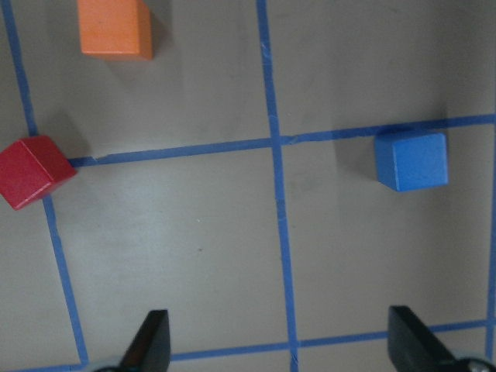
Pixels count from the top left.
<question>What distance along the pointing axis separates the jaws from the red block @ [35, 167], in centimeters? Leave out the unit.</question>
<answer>17.0</answer>
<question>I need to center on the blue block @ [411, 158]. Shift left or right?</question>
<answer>right</answer>
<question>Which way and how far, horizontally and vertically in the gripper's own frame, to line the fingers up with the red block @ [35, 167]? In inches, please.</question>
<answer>left: 8.1 / up: 2.2</answer>
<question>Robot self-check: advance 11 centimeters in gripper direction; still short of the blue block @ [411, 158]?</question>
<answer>yes</answer>
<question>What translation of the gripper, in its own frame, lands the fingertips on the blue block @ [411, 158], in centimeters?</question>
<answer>right: 13.8 / up: 6.4 / forward: 18.4</answer>
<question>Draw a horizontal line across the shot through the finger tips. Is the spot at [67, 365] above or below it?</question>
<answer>below</answer>
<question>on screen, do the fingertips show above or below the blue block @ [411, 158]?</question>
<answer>below</answer>
